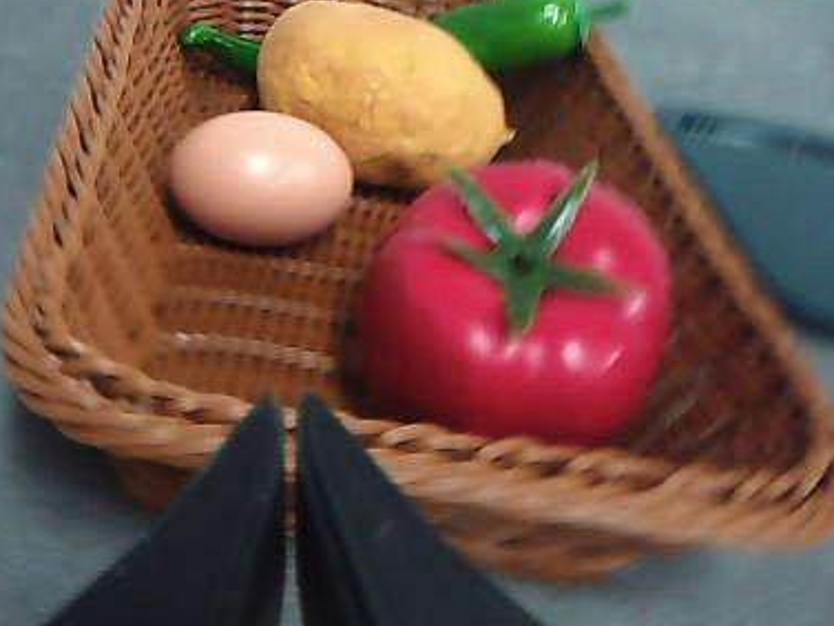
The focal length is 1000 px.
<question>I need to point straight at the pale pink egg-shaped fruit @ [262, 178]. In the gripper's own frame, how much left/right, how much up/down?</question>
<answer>In the gripper's own frame, pointing the fingers straight at the pale pink egg-shaped fruit @ [262, 178] calls for a shift of 1.0 cm left and 3.5 cm down.</answer>
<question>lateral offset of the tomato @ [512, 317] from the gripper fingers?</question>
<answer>Close to 5.0 cm right.</answer>
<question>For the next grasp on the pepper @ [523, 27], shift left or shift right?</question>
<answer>right</answer>
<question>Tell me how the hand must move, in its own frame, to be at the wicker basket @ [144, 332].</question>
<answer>Measured from the fingertips in the gripper frame, the wicker basket @ [144, 332] lies 4.2 cm left, 6.6 cm down and 14.4 cm forward.</answer>
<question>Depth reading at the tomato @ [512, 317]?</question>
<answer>The camera is 23.2 cm from the tomato @ [512, 317].</answer>
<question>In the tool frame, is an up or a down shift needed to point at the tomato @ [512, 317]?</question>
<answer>In the gripper frame, pointing straight at the tomato @ [512, 317] requires the gripper to move down.</answer>
